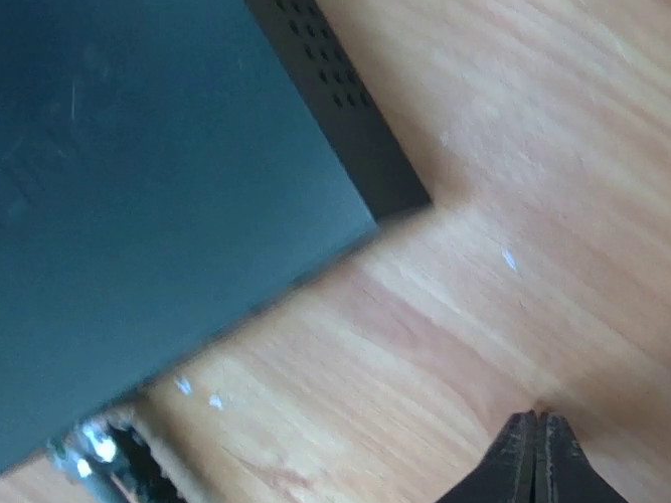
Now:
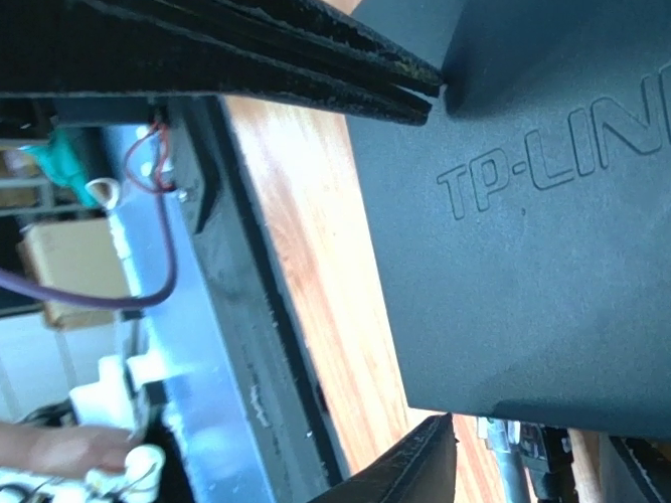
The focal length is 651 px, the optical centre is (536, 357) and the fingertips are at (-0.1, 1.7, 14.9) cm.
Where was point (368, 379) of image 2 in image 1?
out of view
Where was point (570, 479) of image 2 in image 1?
[153, 464]
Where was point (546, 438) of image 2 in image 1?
[115, 436]
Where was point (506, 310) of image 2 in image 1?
[27, 335]
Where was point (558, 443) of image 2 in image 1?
[128, 439]
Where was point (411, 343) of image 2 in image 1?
out of view
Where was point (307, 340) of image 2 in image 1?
out of view
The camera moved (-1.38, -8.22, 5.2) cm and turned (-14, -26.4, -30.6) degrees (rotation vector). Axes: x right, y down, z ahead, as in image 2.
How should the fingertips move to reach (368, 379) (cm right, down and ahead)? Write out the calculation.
In image 1: out of view, so can't triangulate
Estimated depth ~ 27.1 cm
Right of the camera = (x - centre x) * depth / focal length = (368 - 536) * 27.1 / 651 = -7.0 cm
Down from the camera = (y - centre y) * depth / focal length = (379 - 357) * 27.1 / 651 = 0.9 cm
From the fingertips = (right, down, depth) - fingertips = (-7.0, 0.9, 27.1) - (-0.1, 1.7, 14.9) = (-6.9, -0.8, 12.2) cm
Is that point where the fingertips would close? no
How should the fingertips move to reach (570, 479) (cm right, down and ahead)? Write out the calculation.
In image 1: (153, 464)
Lens distortion: small
Without the rotation = (153, 464) rotated by (14, 26.4, 30.6) degrees = (514, 194)
Disparity in y = 194 - 479 = -285 px
Pixels from centre = 194 - 357 = -163 px
Depth = (focal length * move down - pixels from centre * move ahead) / disparity = (651 * (-8.22) - (-163) * 5.2) / (-285) = (-5351.22 - (-847.6)) / (-285) = -4503.62 / (-285) = 15.8 cm
Right of the camera = (x - centre x) * depth / focal length = (570 - 536) * 15.8 / 651 = 0.8 cm
Down from the camera = (y - centre y) * depth / focal length = (479 - 357) * 15.8 / 651 = 3.0 cm
From the fingertips = (right, down, depth) - fingertips = (0.8, 3.0, 15.8) - (-0.1, 1.7, 14.9) = (0.9, 1.3, 0.9) cm
Is that point where the fingertips would close? maybe
